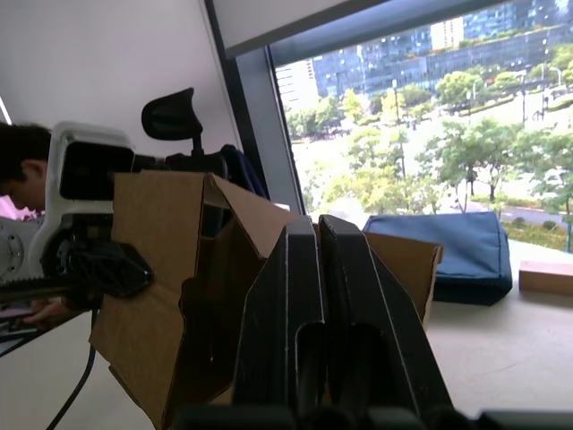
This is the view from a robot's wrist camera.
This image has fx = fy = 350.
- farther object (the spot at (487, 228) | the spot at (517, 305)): the spot at (487, 228)
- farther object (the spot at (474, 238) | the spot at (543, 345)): the spot at (474, 238)
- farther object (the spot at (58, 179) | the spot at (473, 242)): the spot at (473, 242)
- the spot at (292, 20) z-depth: 86.9 centimetres
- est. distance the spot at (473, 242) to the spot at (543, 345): 17.7 centimetres
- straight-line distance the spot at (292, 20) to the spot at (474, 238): 67.8 centimetres
